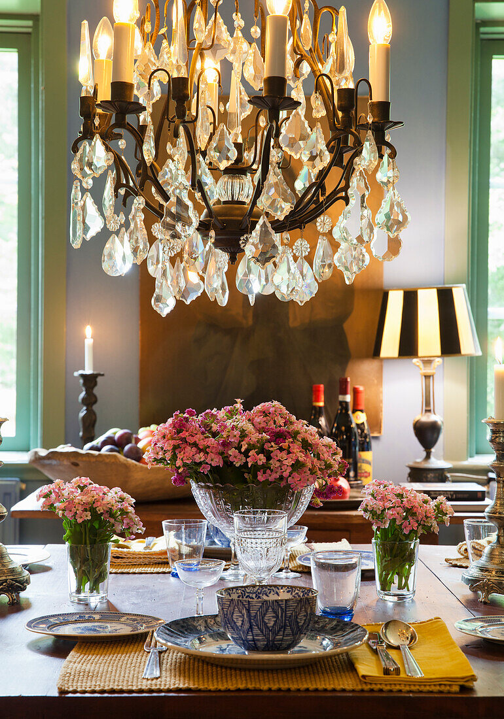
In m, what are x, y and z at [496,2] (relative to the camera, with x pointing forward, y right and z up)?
(2.89, 0.92, 1.34)

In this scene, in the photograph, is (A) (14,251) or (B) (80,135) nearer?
(B) (80,135)

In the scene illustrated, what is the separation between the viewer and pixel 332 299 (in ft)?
9.15

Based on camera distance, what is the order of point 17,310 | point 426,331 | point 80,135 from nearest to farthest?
point 80,135, point 426,331, point 17,310

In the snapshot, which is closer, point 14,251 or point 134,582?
point 134,582

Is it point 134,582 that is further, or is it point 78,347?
point 78,347

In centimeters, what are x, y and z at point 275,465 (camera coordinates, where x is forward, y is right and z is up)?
(135, 4, -19)

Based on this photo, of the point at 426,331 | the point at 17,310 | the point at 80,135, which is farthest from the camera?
the point at 17,310

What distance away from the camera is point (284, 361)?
2787mm

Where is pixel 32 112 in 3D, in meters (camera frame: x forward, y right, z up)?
(3.02, -0.86, 0.97)

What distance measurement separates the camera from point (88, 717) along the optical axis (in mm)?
906

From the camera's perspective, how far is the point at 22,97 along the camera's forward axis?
3.05 metres

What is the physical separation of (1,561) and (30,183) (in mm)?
2061

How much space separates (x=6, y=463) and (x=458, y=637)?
80.0 inches

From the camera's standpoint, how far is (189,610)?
127cm

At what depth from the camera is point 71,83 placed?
279 centimetres

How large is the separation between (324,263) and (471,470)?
1.52 m

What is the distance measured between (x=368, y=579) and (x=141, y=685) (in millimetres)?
669

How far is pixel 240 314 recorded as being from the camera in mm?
2781

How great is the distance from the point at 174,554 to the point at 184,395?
150cm

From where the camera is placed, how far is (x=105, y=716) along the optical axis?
909 mm

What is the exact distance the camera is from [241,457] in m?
1.35

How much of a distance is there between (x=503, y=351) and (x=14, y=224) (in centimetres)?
198
